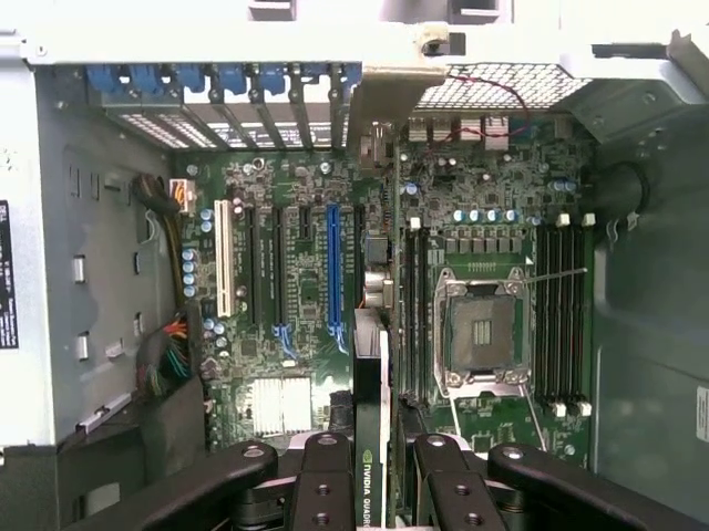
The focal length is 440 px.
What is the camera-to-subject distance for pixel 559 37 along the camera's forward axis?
0.187 meters

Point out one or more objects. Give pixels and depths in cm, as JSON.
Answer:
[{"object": "open CPU socket", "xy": [484, 332], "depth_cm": 34.4}, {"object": "gpu", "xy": [372, 376], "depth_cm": 13.0}, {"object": "motherboard", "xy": [289, 300], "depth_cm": 33.7}]

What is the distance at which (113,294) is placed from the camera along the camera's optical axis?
0.808 feet

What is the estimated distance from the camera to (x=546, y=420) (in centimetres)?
35.2

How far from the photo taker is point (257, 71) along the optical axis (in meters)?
0.217

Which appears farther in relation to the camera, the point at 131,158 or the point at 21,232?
the point at 131,158

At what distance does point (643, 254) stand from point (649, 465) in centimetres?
14.0

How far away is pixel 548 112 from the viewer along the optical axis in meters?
0.306

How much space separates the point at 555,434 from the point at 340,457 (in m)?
0.319

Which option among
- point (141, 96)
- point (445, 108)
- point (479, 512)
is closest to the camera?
point (479, 512)

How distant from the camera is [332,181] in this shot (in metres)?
0.334

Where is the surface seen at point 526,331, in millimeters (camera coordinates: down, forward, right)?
(48, 346, 138)

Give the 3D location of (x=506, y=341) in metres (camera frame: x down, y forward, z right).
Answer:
(0.056, 0.344, 0.121)

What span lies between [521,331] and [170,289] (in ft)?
0.895

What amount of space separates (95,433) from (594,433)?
1.156 ft

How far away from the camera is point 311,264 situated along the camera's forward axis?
33.6 cm

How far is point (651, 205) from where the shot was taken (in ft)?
0.920

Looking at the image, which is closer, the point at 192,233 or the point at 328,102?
the point at 328,102
